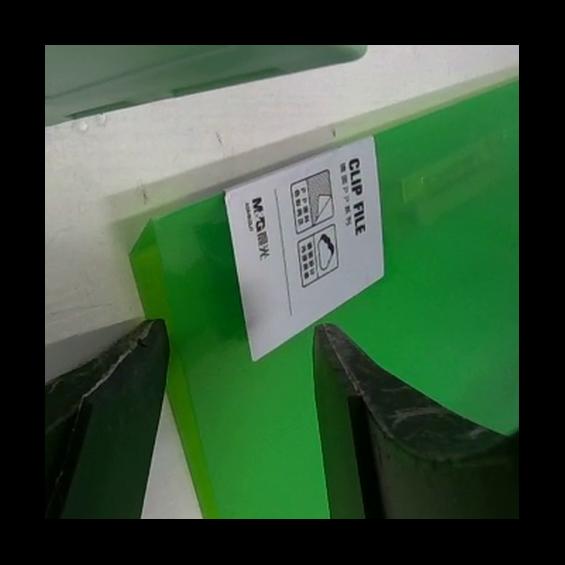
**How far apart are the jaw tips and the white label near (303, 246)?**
39 mm

